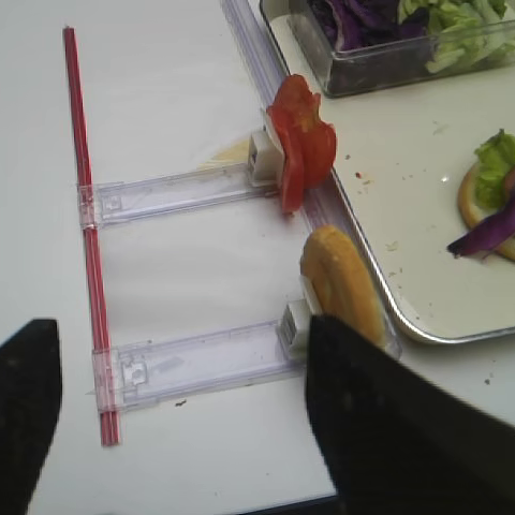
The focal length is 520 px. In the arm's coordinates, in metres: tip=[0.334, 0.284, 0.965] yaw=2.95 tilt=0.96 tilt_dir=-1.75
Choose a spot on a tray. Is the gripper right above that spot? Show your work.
Tray: pixel (409, 138)
Going straight down, the gripper lands at: (186, 489)
Offset right in the image ~ 0.181 m
Offset up in the image ~ 0.251 m
Image right, in the arm's axes = (cos(yaw), sin(yaw)) = (cos(2.95), sin(2.95)) = (-0.982, 0.190)
Image up, in the arm's axes = (-sin(yaw), cos(yaw)) = (-0.190, -0.982)
Move = offset right * image right + offset up * image up = 0.181 * (-0.982, 0.190) + 0.251 * (-0.190, -0.982) = (-0.225, -0.212) m
Goal = tip + move = (0.334, 0.284) + (-0.225, -0.212) = (0.109, 0.072) m
Length of the move = sqrt((-0.225)**2 + (-0.212)**2) = 0.309 m
Lined up (within 0.02 m)? 0.309 >= 0.02, so no
